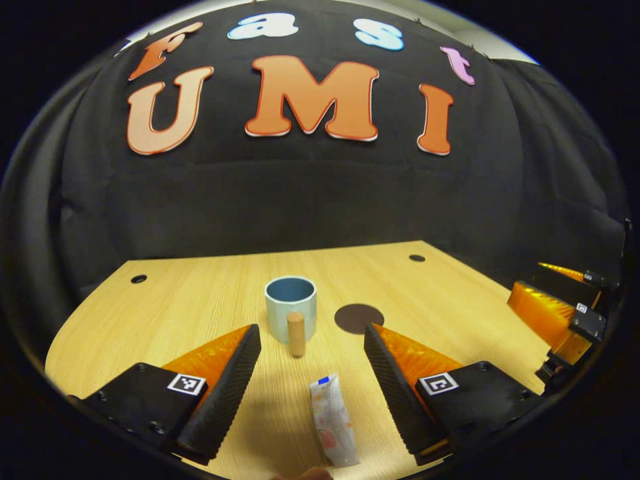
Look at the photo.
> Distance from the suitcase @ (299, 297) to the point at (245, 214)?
not found
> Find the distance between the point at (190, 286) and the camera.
411 mm
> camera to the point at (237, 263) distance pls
559 mm
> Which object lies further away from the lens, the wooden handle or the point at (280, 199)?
the point at (280, 199)
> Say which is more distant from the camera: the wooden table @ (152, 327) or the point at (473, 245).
the point at (473, 245)
